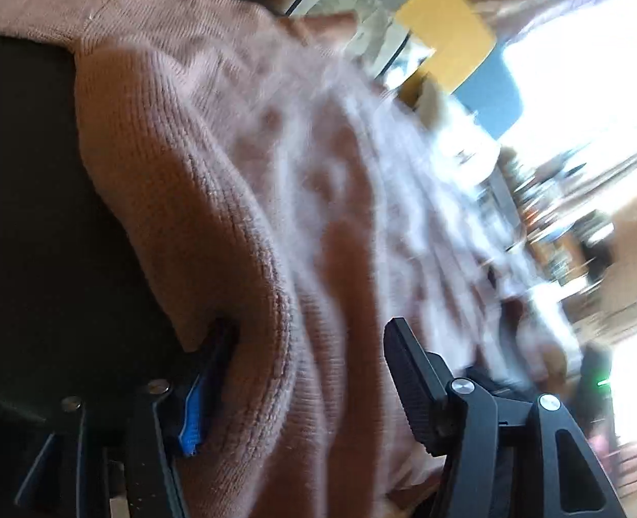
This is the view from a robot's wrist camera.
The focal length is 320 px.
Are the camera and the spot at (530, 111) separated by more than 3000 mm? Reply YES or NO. NO
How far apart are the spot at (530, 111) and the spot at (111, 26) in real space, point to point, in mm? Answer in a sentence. The straight-line distance between the spot at (530, 111) and the spot at (111, 26) is 1794 mm.
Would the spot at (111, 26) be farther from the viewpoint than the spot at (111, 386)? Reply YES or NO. YES
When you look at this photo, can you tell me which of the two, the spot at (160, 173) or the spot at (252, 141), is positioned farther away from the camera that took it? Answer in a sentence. Of the spot at (160, 173) and the spot at (252, 141), the one sitting further away is the spot at (252, 141).
